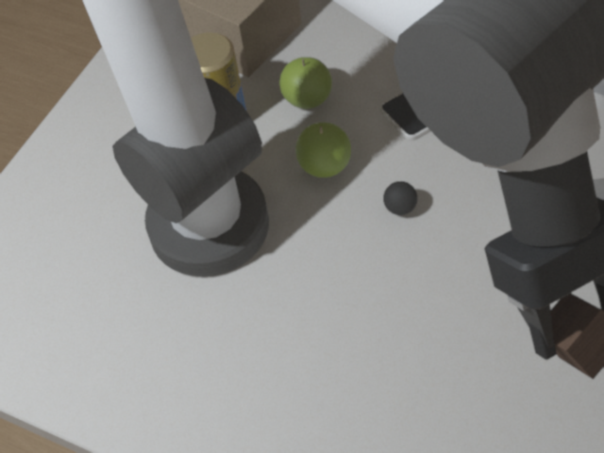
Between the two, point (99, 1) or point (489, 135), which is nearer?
point (489, 135)

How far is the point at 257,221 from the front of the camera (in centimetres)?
116.4

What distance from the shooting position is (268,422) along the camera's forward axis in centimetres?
105.6

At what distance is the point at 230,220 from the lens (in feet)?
3.789

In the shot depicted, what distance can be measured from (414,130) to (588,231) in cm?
58.1

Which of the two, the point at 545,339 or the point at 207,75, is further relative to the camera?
the point at 207,75

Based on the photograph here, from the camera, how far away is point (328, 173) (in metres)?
1.208

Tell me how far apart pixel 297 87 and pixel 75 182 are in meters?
0.298

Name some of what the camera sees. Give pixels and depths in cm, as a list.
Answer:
- cube (578, 334): 73.0 cm

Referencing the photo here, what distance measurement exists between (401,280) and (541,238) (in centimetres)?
45.5

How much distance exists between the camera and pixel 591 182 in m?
0.688

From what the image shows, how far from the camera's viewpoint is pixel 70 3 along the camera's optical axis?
2465 mm

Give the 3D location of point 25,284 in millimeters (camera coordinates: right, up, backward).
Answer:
(-318, -67, -1185)

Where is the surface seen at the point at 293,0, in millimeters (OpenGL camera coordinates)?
(-11, 298, -1354)

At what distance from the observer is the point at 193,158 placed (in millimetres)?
1040

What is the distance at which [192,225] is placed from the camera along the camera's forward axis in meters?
1.136

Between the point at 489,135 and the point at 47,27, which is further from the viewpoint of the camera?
the point at 47,27

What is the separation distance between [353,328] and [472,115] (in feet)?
1.658
